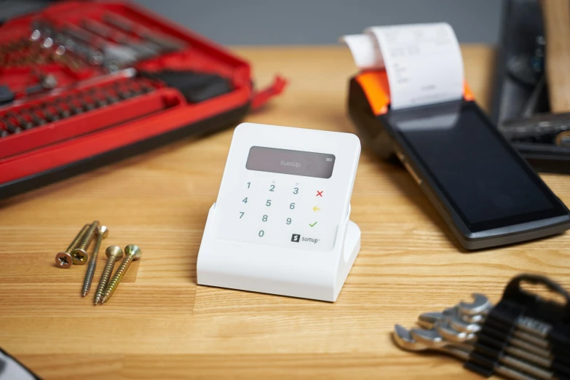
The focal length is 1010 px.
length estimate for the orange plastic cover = 8.6 centimetres.
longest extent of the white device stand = 9.6 centimetres.
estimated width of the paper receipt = 6.8 centimetres.
